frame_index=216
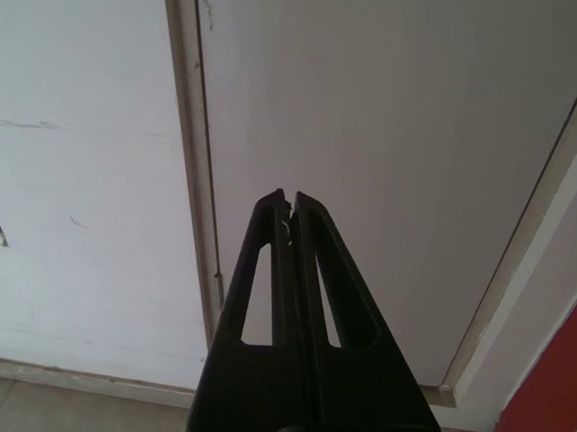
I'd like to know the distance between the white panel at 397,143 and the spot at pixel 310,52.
Roughly 188 mm.

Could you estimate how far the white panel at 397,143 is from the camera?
Roughly 709 mm.

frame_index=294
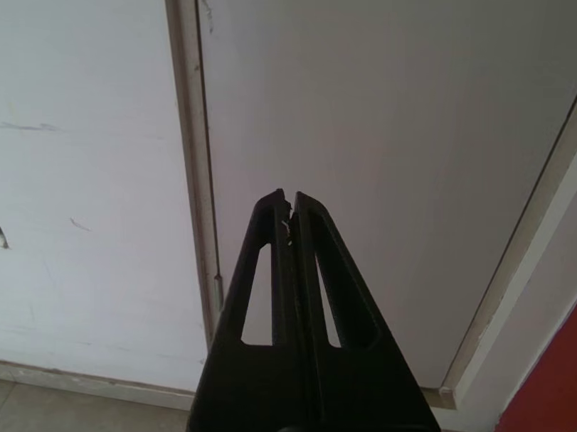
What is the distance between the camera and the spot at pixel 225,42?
The spot at pixel 225,42 sits about 640 mm away.

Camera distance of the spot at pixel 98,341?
I'd estimate 1057 mm.

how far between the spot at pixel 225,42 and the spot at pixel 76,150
Somewhere around 304 mm.

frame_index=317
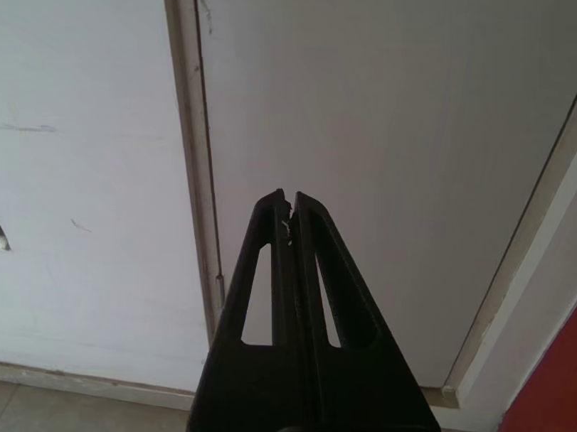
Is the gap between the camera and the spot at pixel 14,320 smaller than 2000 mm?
Yep

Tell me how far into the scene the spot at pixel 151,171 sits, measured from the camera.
Its depth is about 744 mm.

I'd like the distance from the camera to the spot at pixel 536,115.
Looks like 666 mm.

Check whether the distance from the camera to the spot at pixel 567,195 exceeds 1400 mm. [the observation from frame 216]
Nope

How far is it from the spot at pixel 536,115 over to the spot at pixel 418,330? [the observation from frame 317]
I get 483 mm.

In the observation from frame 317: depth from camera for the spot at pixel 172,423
It's 1151 mm away.

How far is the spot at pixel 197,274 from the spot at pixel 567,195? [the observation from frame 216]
That's roughly 621 mm.

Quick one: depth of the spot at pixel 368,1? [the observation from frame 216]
It's about 593 mm away.

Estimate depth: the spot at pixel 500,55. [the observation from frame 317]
623 mm from the camera.

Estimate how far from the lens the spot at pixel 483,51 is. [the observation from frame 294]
That's 621 mm.

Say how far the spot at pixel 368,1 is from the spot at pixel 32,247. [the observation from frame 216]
Best guess: 749 mm.

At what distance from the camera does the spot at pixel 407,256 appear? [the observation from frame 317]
Estimated at 841 mm.

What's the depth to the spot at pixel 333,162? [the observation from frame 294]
I'd say 739 mm.

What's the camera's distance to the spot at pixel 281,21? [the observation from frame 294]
I'd estimate 618 mm.

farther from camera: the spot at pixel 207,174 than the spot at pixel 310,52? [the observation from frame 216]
Yep

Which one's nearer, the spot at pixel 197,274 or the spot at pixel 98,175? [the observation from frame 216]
The spot at pixel 98,175.

